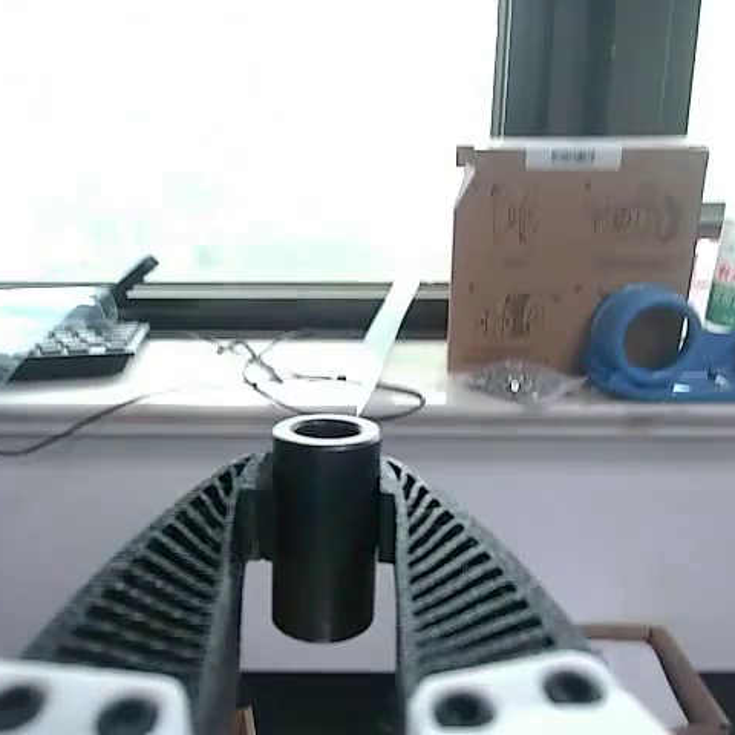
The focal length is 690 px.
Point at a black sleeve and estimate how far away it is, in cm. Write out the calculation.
Location: (325, 535)
Edge pixels: (323, 415), (323, 642)
Apparent span = 642 - 415 = 227 px
True span ≈ 4.2 cm
Depth = focal length · true span / apparent span = 690 · 4.2 / 227 = 12.8 cm
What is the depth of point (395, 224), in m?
0.753
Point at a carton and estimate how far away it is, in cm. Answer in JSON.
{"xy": [576, 253], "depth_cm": 50.0}
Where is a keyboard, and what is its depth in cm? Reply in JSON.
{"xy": [77, 343], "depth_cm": 54.4}
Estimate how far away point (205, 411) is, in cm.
49.8
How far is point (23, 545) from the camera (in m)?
0.578
